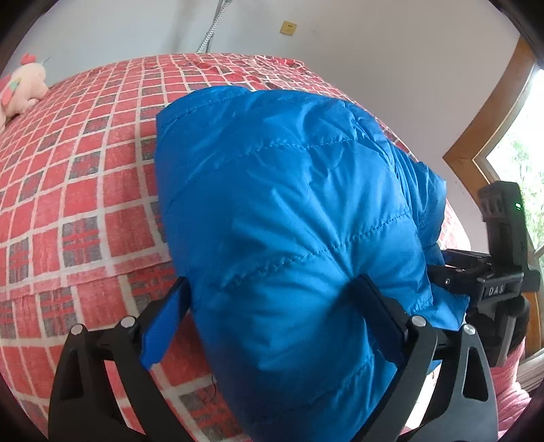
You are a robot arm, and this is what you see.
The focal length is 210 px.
depth of the blue puffer jacket at x=289, y=211
Answer in m.
Answer:
0.102
depth of the point at x=405, y=266
Answer in m.
Answer:
0.113
depth of the point at x=303, y=47
Answer in m.
Answer:
1.032
depth of the point at x=284, y=198
Answer in m.
Answer:
0.104
depth of the point at x=293, y=145
Answer in m.
Answer:
0.123
depth of the point at x=224, y=191
Answer in m.
Answer:
0.109
Could you check which is nearer to the camera, the point at x=369, y=265 or the point at x=302, y=379?
Answer:
point at x=302, y=379
